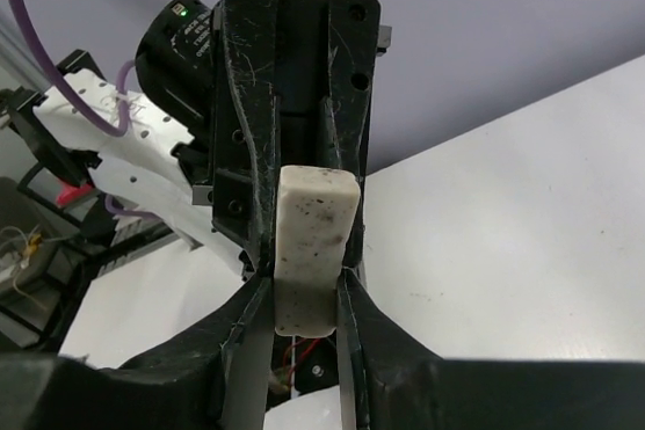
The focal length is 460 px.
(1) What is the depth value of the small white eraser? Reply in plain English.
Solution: The camera is 11.6 cm from the small white eraser.
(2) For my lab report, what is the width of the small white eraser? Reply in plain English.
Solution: Around 1.9 cm, I'd say.
